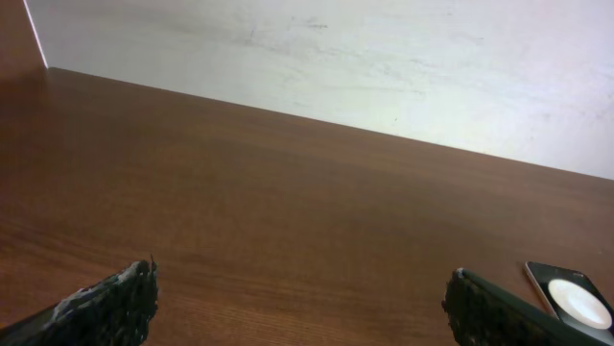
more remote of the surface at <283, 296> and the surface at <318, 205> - the surface at <318, 205>
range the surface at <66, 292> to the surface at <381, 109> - 535 mm
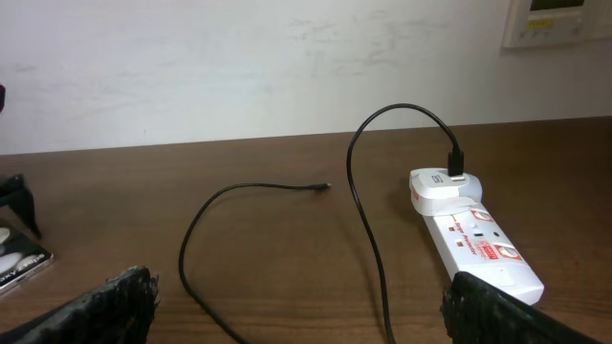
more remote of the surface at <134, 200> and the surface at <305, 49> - the surface at <305, 49>
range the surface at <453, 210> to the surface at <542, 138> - 326 mm
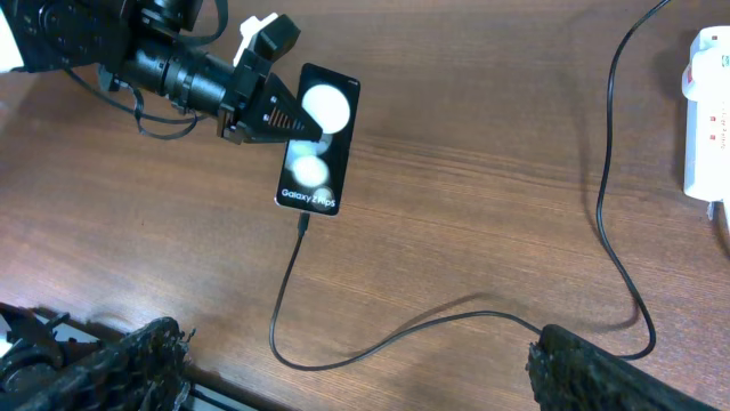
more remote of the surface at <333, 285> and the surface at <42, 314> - the surface at <42, 314>
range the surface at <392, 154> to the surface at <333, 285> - 189 mm
